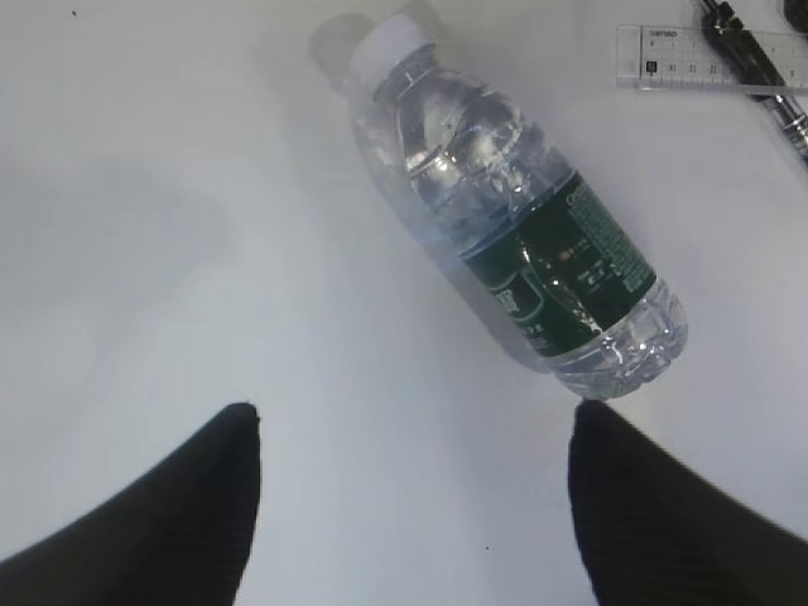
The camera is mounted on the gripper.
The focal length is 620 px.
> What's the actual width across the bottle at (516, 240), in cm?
5.6 cm or so.
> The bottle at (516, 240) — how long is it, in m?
I'd guess 0.175 m.
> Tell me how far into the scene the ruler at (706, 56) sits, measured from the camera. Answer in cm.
Somewhere near 29.6 cm.
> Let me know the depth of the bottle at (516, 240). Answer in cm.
Roughly 24.0 cm from the viewpoint.
